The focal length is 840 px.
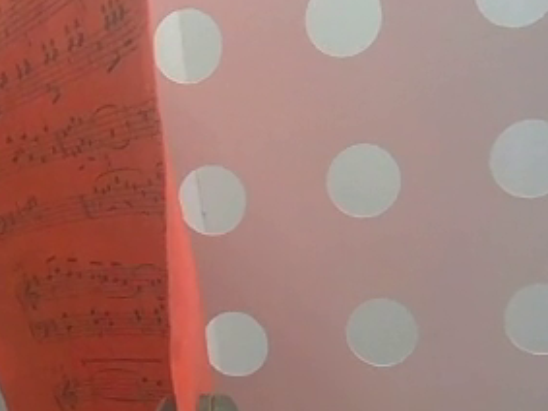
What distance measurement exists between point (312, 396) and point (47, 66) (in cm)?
13.1

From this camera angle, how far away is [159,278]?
15.1 centimetres

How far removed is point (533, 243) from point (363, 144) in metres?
0.051

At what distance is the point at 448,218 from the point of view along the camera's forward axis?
22.7 cm

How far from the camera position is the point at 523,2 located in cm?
21.6

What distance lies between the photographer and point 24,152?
6.32 inches

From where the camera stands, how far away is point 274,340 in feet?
0.788

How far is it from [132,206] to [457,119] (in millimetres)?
105

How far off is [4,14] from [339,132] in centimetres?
10.1

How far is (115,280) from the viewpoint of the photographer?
158 millimetres

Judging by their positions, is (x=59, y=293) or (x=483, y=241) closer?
(x=59, y=293)

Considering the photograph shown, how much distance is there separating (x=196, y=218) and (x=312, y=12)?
6.3 cm

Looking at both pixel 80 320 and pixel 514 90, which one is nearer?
pixel 80 320

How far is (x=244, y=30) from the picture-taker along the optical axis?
0.228 metres

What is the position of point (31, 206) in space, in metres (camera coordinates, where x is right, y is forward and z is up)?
(-0.048, 0.164, 0.000)

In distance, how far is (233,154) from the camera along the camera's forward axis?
234mm

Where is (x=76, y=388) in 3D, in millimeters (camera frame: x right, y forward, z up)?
(-43, 175, -39)

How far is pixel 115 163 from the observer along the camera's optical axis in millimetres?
148

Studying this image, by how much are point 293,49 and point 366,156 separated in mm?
34

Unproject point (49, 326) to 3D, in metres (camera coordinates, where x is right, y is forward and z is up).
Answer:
(-0.048, 0.173, -0.026)
